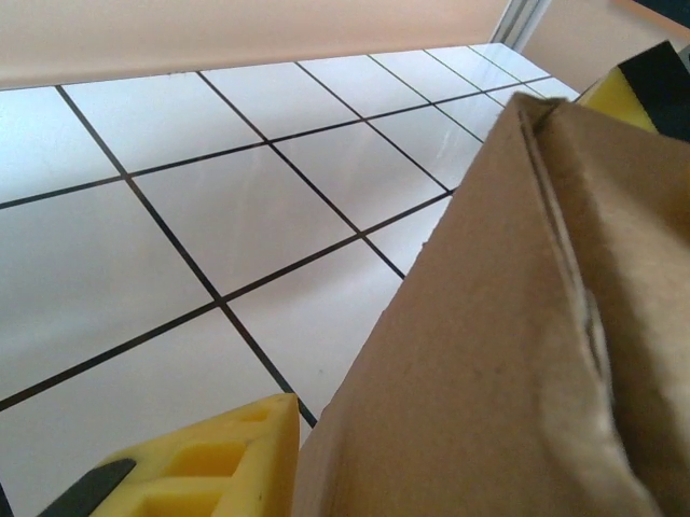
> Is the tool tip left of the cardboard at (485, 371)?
Yep
